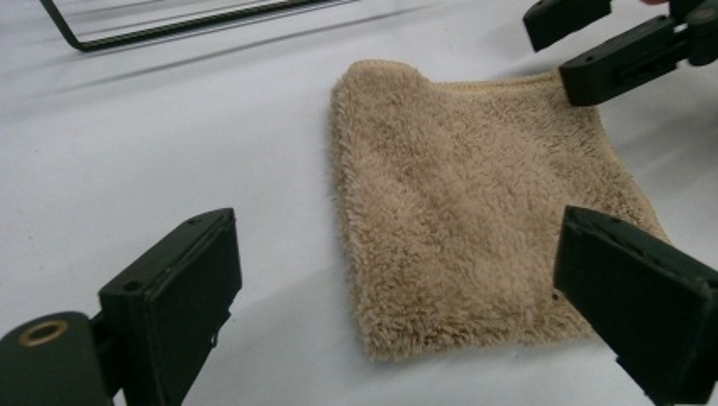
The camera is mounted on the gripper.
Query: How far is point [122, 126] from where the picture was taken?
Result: The camera is 0.162 metres from point [122, 126].
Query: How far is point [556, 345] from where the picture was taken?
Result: The camera is 0.136 metres from point [556, 345].
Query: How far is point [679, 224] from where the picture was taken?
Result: The camera is 0.176 metres from point [679, 224].
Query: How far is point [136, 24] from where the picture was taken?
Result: The camera is 0.199 metres from point [136, 24].
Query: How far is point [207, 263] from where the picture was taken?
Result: The camera is 0.077 metres from point [207, 263].
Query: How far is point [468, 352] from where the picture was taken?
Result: The camera is 0.131 metres from point [468, 352].
